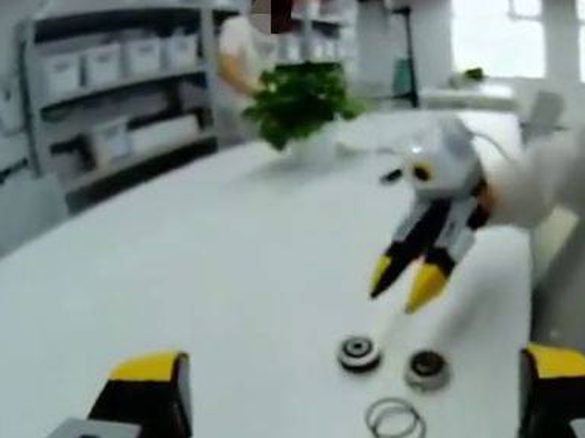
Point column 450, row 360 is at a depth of 27.7cm.
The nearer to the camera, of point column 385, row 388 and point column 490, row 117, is point column 385, row 388.
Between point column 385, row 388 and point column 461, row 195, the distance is 20.7cm.
